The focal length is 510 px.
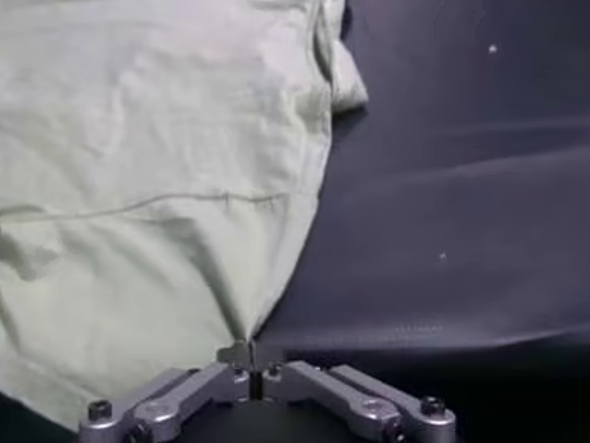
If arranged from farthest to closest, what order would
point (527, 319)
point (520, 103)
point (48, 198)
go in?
point (520, 103) > point (48, 198) > point (527, 319)

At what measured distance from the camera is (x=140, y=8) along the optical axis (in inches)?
20.15

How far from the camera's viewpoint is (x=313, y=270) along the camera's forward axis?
27.3 cm

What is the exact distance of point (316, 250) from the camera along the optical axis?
11.12 inches

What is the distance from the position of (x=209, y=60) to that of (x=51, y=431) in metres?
0.310

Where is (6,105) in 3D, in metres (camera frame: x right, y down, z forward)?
(-0.231, -0.094, 0.377)

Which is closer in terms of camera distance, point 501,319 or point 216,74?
point 501,319

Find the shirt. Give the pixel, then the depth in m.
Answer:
(100, 143), 0.344 m

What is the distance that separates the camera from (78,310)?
0.811 ft

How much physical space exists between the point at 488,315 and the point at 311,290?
83 mm

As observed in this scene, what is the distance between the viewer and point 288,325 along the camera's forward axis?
24.9 centimetres

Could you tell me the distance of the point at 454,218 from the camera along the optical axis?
0.969ft

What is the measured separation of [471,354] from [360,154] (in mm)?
149

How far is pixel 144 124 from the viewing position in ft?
1.187

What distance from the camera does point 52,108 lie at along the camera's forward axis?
0.369m

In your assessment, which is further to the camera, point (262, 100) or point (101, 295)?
point (262, 100)

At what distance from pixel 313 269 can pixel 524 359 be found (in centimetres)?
10.5

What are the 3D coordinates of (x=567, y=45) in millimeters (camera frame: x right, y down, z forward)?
(207, -135, 420)
